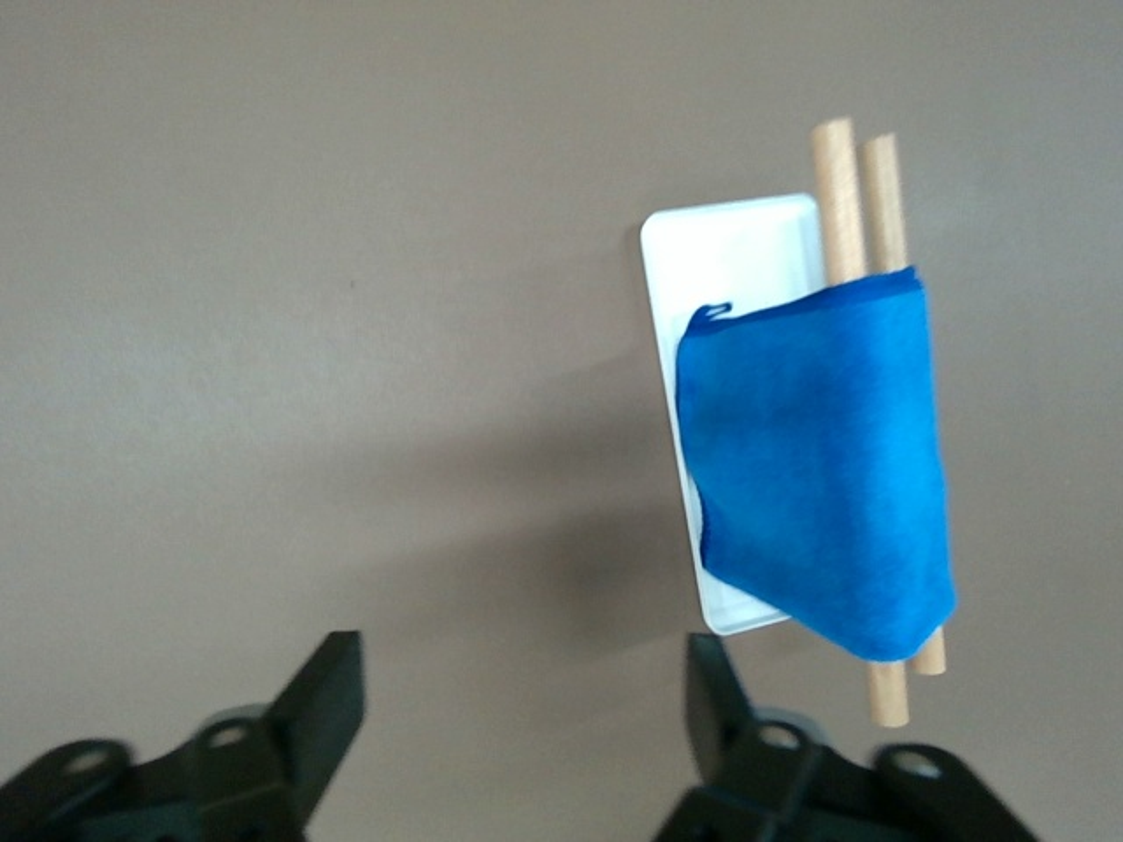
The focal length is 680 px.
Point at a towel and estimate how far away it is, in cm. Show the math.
Location: (804, 399)
Edges: (795, 302), (830, 639)
Apparent span = √((830 - 795)² + (639 - 302)²) = 339 px
True span ≈ 14.5 cm
Depth = focal length × true span / apparent span = 680 × 14.5 / 339 = 29.1 cm
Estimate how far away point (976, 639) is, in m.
0.429
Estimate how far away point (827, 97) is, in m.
0.398
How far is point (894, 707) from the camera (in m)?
0.277
